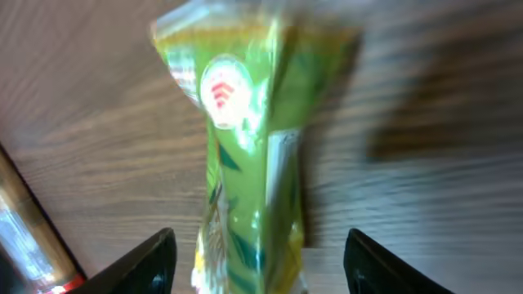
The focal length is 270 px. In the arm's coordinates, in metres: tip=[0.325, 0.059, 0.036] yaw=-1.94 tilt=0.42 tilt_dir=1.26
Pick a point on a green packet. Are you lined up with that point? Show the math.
Green packet: at (244, 163)
Spot straight below the gripper: (266, 229)
Gap right in the picture ≈ -0.009 m
Gap up in the picture ≈ 0.026 m
Picture right, in the arm's axes = (cos(yaw), sin(yaw)) = (cos(-1.94), sin(-1.94)) = (-0.361, -0.933)
Picture up, in the arm's axes = (-sin(yaw), cos(yaw)) = (0.933, -0.361)
Move = gap right × picture right + gap up × picture up = -0.009 × (-0.361, -0.933) + 0.026 × (0.933, -0.361) = (0.028, -0.001) m
Target = tip + move = (0.325, 0.059) + (0.028, -0.001) = (0.353, 0.058) m
Length of the move = √(0.028² + (-0.001)²) = 0.028 m
Lined up (within 0.02 m)? 0.028 ≥ 0.02, so no
